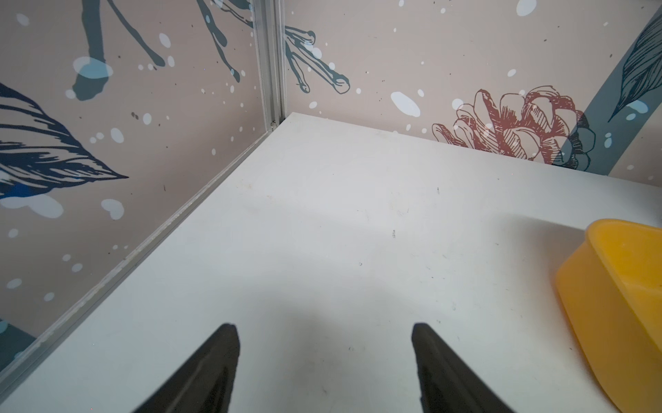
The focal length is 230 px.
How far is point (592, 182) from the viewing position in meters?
0.38

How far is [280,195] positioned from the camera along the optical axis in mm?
309

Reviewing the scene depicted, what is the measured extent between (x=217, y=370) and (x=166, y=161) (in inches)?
11.83

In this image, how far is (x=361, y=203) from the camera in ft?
1.01

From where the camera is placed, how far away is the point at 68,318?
0.754 ft

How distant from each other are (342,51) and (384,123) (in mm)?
145

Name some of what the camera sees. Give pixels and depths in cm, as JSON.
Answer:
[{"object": "frame rail", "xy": [272, 71], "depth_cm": 43.4}]

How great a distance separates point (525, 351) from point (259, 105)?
0.49 metres

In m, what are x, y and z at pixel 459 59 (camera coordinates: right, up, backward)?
(0.213, 0.216, -0.375)

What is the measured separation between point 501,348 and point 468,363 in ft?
0.11

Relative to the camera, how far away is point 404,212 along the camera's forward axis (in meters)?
0.30

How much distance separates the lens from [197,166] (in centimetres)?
34.8

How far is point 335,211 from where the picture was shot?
0.971ft

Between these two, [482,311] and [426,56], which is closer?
[482,311]

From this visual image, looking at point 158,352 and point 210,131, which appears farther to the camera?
point 210,131

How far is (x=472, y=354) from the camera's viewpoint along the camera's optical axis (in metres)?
0.19

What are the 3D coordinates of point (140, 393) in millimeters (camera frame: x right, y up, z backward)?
(-129, -124, -160)

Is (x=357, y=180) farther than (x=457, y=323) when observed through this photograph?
Yes
